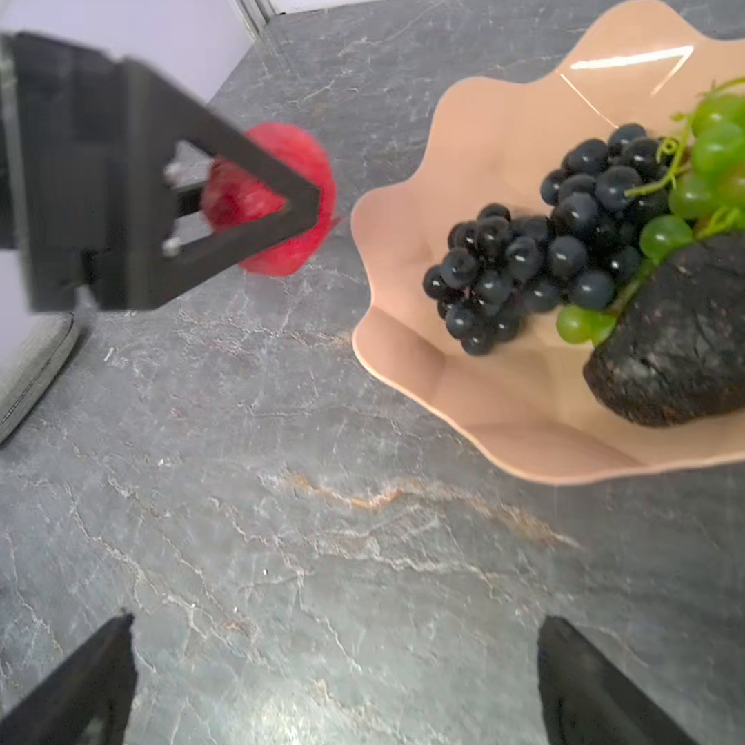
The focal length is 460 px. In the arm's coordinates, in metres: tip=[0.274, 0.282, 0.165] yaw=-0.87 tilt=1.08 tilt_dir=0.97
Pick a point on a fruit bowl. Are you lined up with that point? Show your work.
Fruit bowl: pixel (641, 65)
Spot straight below the gripper: (483, 662)
Gap right in the image ≈ 0.144 m
Gap up in the image ≈ 0.263 m
Image right, in the arm's axes = (cos(yaw), sin(yaw)) = (cos(-0.87), sin(-0.87)) = (0.645, -0.764)
Image up, in the arm's axes = (-sin(yaw), cos(yaw)) = (0.764, 0.645)
Move = gap right * image right + gap up * image up = 0.144 * (0.645, -0.764) + 0.263 * (0.764, 0.645) = (0.294, 0.060) m
New position = tip + move = (0.274, 0.282) + (0.294, 0.060) = (0.568, 0.342) m
Length of the move = sqrt(0.294^2 + 0.060^2) = 0.300 m
Lined up (within 0.02 m)? 0.300 >= 0.02, so no
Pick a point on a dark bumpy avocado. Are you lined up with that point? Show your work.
Dark bumpy avocado: pixel (724, 323)
Spot straight below the gripper: (483, 662)
Gap right in the image ≈ 0.112 m
Gap up in the image ≈ 0.088 m
Image right, in the arm's axes = (cos(yaw), sin(yaw)) = (cos(-0.87), sin(-0.87)) = (0.645, -0.764)
Image up, in the arm's axes = (-sin(yaw), cos(yaw)) = (0.764, 0.645)
Move = gap right * image right + gap up * image up = 0.112 * (0.645, -0.764) + 0.088 * (0.764, 0.645) = (0.139, -0.029) m
New position = tip + move = (0.274, 0.282) + (0.139, -0.029) = (0.413, 0.253) m
Length of the move = sqrt(0.139^2 + (-0.029)^2) = 0.142 m
Lined up (within 0.02 m)? 0.142 >= 0.02, so no
